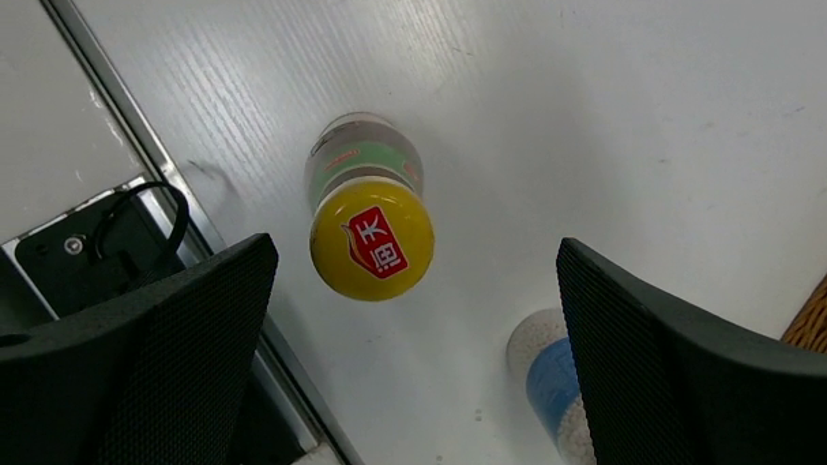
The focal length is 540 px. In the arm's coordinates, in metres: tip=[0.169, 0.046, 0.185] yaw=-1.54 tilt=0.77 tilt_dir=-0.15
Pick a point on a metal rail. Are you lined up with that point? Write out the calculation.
Metal rail: at (124, 124)
Where the gripper would land if it went straight down: (412, 245)
Gap right in the picture ≈ -0.140 m
Gap up in the picture ≈ 0.028 m
Picture right, in the arm's axes = (cos(yaw), sin(yaw)) = (cos(-1.54), sin(-1.54)) = (0.031, -1.000)
Picture up, in the arm's axes = (-sin(yaw), cos(yaw)) = (1.000, 0.031)
Move = gap right * picture right + gap up * picture up = -0.140 * (0.031, -1.000) + 0.028 * (1.000, 0.031) = (0.024, 0.141) m
Target = tip + move = (0.169, 0.046) + (0.024, 0.141) = (0.193, 0.187) m
Distance to move = sqrt(0.024^2 + 0.141^2) = 0.143 m
Lined up (within 0.02 m)? 0.143 >= 0.02, so no
